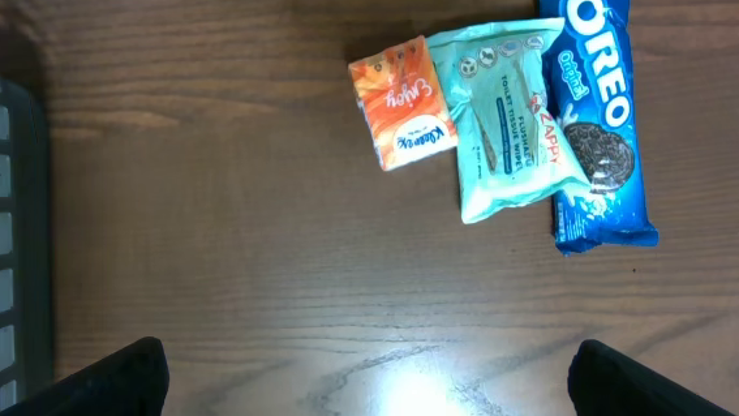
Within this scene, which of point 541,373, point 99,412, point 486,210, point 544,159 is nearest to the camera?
point 99,412

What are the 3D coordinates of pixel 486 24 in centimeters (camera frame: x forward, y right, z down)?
(27.2, 7.5, -11.7)

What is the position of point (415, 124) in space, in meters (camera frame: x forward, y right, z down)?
(0.271, 0.029, -0.053)

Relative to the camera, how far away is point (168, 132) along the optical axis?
1.026 feet

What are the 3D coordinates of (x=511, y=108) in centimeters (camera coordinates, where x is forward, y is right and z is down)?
(26.0, 8.7, -6.0)

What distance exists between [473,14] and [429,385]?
266mm

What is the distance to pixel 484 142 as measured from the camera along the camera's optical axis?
0.270 metres

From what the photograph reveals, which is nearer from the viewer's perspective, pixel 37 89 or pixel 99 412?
pixel 99 412

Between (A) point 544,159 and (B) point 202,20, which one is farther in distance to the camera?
(B) point 202,20

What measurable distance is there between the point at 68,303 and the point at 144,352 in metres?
0.290

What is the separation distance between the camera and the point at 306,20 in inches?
12.07

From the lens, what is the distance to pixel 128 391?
8.5 centimetres

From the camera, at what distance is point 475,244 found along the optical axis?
0.301 meters

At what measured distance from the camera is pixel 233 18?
30.9cm

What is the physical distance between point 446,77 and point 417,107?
2.9 cm

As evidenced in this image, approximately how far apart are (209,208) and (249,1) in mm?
153

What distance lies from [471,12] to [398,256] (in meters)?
0.180

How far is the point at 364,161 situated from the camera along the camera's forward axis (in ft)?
1.001

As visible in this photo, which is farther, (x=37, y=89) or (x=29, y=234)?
(x=37, y=89)

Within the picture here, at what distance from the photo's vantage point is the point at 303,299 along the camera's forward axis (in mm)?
308

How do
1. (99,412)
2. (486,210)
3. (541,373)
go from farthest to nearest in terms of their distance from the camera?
1. (541,373)
2. (486,210)
3. (99,412)

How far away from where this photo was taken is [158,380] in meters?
0.099

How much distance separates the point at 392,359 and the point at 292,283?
0.091 meters
